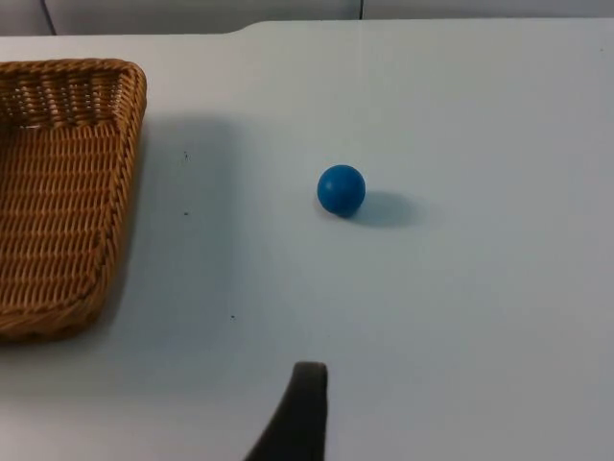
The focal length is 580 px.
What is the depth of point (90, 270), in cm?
40.4
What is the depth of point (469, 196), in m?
0.518
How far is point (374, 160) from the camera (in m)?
0.545
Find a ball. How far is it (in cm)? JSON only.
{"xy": [341, 188], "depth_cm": 47.5}
